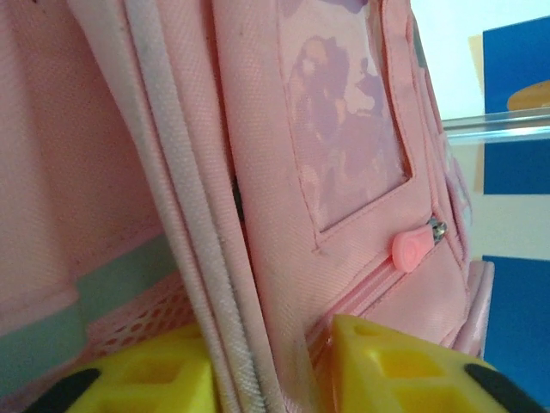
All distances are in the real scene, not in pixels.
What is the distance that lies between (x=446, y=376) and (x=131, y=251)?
0.224ft

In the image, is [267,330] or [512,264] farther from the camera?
[512,264]

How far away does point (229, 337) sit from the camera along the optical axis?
6.4cm

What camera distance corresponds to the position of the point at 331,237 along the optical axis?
0.342ft

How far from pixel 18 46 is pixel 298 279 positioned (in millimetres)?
77

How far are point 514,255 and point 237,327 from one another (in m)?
0.675

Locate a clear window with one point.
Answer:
(344, 112)

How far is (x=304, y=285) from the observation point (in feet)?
0.284

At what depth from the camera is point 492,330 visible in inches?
22.99

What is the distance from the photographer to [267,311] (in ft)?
0.242

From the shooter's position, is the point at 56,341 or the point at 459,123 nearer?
the point at 56,341

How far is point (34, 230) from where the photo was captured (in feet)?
0.214

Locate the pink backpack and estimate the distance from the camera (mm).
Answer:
[258,172], 73 mm

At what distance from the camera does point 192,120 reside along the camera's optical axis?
61 millimetres

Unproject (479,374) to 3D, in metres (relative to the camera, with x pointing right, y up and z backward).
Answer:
(0.037, -0.031, -0.061)

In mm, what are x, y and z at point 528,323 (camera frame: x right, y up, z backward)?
(424, -199, -561)

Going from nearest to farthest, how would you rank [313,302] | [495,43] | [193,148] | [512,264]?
1. [193,148]
2. [313,302]
3. [495,43]
4. [512,264]

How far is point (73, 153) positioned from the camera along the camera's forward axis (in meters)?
0.072

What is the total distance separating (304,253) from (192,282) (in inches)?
1.35
